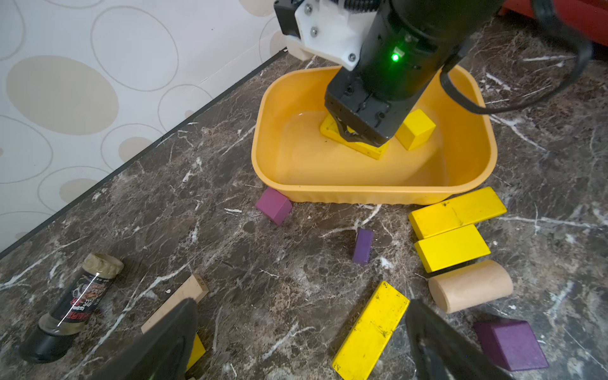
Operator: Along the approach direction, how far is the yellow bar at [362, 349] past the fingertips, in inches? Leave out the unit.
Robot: 2.0
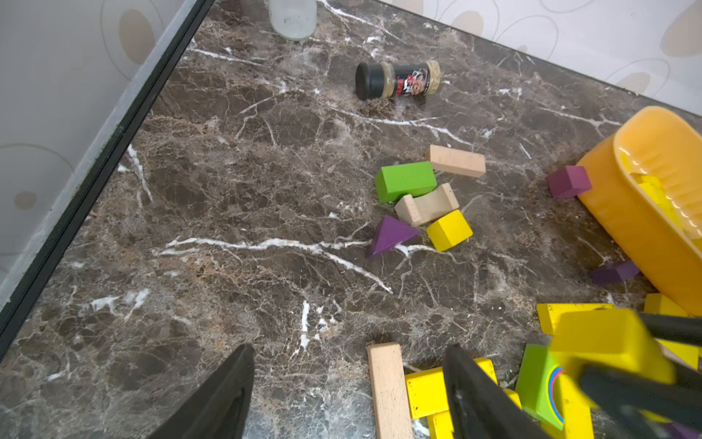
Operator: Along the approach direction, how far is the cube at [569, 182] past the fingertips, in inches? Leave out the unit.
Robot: 9.3
